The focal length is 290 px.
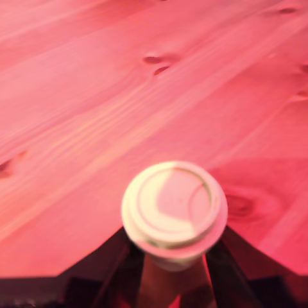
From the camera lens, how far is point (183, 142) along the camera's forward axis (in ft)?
0.599

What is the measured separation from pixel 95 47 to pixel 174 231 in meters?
0.216

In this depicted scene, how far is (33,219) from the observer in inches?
5.94

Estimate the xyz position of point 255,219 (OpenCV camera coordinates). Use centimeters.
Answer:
(5.2, 3.4, 14.7)

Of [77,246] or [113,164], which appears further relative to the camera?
[113,164]

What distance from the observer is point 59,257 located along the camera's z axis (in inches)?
5.42

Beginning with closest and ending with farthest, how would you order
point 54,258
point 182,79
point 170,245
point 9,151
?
point 170,245
point 54,258
point 9,151
point 182,79

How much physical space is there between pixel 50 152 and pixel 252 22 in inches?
8.89

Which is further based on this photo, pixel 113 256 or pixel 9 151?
pixel 9 151

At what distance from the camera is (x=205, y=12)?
0.296m

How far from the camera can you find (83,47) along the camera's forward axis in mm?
258

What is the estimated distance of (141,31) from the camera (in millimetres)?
274

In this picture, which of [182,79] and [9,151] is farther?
[182,79]

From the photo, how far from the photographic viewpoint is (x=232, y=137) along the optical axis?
18.4cm

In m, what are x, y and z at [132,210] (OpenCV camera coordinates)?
(-0.007, 0.018, 0.090)

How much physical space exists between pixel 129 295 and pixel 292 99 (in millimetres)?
177

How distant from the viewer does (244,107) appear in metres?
0.202

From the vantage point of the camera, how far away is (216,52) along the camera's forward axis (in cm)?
24.8

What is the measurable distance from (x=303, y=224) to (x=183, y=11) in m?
0.241

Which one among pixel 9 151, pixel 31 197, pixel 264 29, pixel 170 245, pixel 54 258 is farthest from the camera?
pixel 264 29

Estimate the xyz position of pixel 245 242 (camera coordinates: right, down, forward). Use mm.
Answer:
(30, 29, 94)

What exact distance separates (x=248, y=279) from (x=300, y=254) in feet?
0.259
